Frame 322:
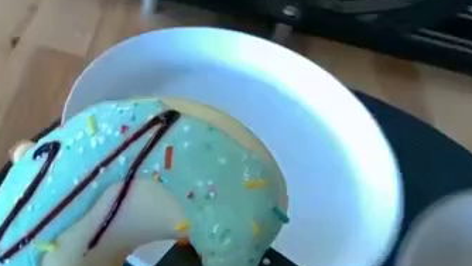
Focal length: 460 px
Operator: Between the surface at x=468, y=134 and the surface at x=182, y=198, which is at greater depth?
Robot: The surface at x=468, y=134
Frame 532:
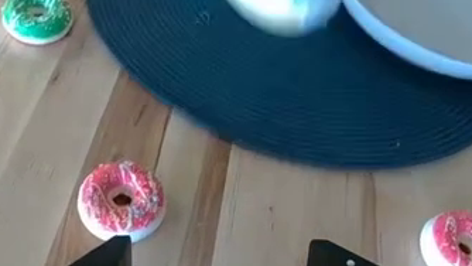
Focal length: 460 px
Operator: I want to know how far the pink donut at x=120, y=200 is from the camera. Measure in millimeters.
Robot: ~253 mm
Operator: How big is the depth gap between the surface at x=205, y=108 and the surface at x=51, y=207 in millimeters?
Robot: ~70 mm
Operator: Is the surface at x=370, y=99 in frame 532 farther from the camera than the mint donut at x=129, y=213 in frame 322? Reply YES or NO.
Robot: YES
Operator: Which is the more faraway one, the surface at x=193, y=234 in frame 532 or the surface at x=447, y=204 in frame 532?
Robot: The surface at x=447, y=204 in frame 532
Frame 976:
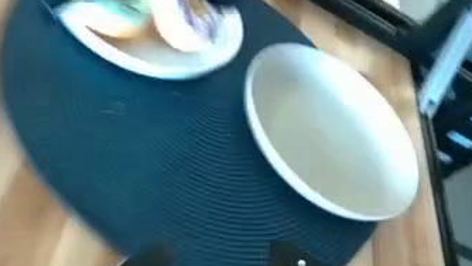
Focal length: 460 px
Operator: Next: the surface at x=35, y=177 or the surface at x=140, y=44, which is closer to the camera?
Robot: The surface at x=35, y=177
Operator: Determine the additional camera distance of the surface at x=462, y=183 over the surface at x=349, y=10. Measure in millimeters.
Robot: ~1613 mm
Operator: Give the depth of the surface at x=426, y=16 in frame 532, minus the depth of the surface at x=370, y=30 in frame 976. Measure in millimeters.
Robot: -244 mm
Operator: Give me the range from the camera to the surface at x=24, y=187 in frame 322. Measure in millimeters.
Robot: ~98 mm
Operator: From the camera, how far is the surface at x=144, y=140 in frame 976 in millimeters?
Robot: ~364 mm
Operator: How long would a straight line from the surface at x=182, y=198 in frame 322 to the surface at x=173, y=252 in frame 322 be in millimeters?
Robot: ~11 mm
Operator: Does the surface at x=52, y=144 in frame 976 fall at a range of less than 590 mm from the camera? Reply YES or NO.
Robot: YES
